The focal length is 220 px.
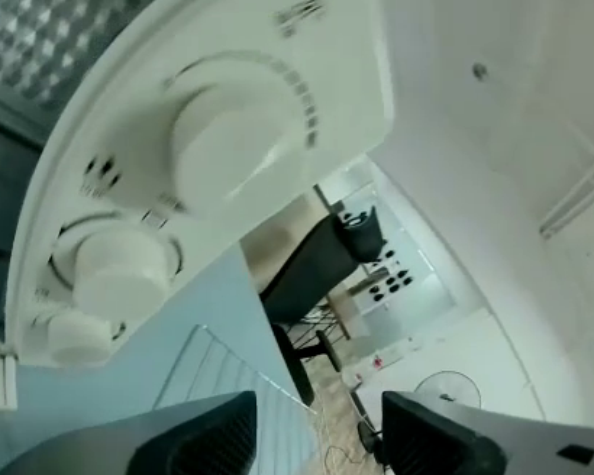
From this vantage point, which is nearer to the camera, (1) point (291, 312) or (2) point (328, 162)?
(2) point (328, 162)

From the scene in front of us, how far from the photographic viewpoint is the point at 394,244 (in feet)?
15.61

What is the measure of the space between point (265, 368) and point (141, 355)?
22.7 centimetres

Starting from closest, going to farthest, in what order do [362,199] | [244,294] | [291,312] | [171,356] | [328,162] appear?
[328,162], [171,356], [244,294], [291,312], [362,199]

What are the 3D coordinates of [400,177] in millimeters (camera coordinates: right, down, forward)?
(1558, -974, 3195)

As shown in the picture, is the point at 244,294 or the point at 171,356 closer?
the point at 171,356

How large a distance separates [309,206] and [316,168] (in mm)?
995

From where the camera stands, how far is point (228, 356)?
0.967 ft

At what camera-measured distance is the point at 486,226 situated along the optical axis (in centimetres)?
240.5

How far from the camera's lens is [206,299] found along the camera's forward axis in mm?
342

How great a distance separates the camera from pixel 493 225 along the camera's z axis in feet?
7.76

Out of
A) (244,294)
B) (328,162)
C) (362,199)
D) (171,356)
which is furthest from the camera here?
(362,199)

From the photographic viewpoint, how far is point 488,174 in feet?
8.43

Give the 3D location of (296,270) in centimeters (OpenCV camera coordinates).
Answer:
(-0.3, 11.8, 79.8)

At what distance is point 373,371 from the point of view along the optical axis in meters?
2.44

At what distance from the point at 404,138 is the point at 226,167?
4.02m

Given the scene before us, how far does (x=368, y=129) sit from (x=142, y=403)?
274mm

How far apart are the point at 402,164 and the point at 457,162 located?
2.756 ft

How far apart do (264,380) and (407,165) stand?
3.63 m

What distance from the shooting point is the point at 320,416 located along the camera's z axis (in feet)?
5.06

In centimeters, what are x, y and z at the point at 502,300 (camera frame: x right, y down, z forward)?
(262.0, 67.5, 203.8)

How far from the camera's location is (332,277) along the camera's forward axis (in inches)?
40.68

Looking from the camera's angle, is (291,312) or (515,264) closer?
(291,312)
